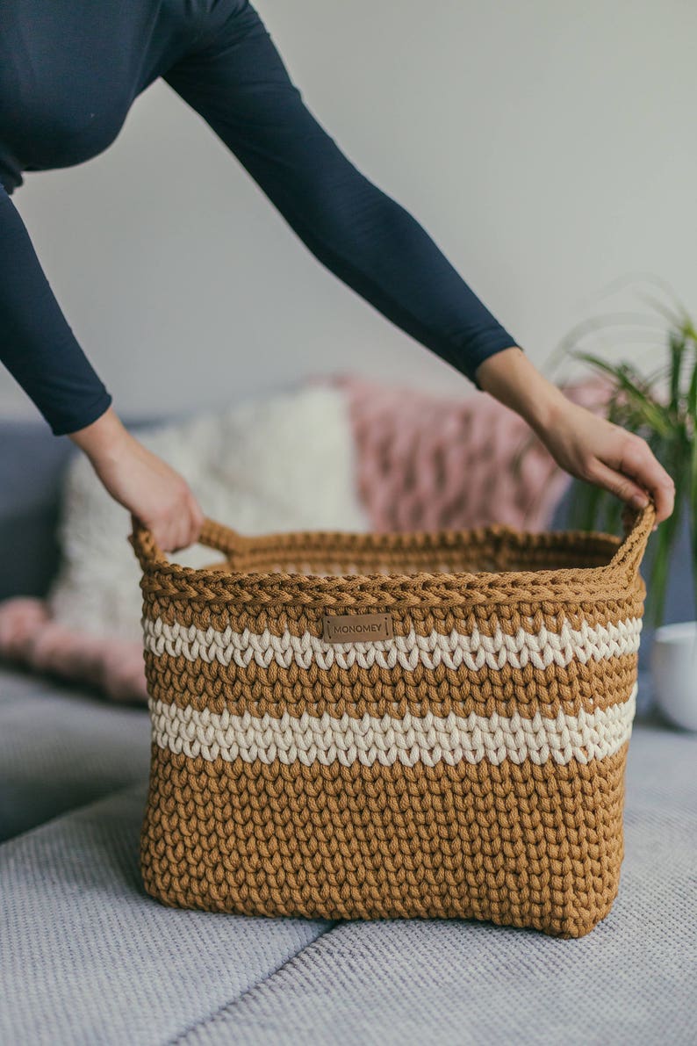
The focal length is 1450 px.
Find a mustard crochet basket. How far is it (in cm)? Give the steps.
Position in the image: (391, 724)
Endpoints: (154, 740), (635, 703)
Span in the image = sqrt((635 - 154)^2 + (740 - 703)^2) = 482 px
Actual span: about 33.2 cm
Depth = focal length * actual span / span in the image = 1450 * 33.2 / 482 = 99.9 cm
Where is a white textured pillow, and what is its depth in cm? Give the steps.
Position in the image: (226, 486)
Endpoints: (48, 595), (349, 422)
Span in the image = sqrt((349 - 48)^2 + (595 - 422)^2) = 347 px
Actual span: about 41.2 cm
Depth = focal length * actual span / span in the image = 1450 * 41.2 / 347 = 172.2 cm
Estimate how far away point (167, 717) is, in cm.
104.4
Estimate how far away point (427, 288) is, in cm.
116.9
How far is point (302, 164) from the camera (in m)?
1.192
